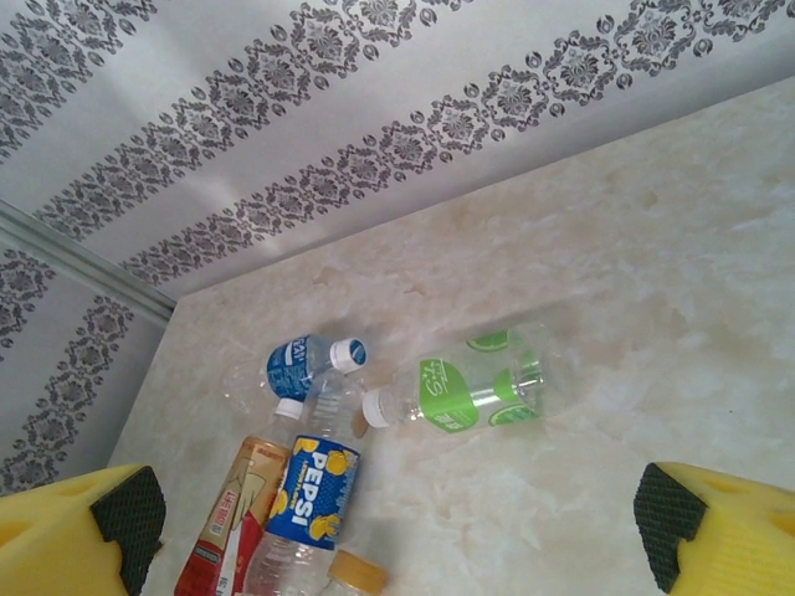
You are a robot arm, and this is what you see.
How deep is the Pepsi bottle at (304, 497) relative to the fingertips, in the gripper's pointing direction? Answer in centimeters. 20.3 centimeters along the approach axis.
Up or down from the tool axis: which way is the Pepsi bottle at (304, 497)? It's down in the gripper's frame.
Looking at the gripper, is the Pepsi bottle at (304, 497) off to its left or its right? Left!
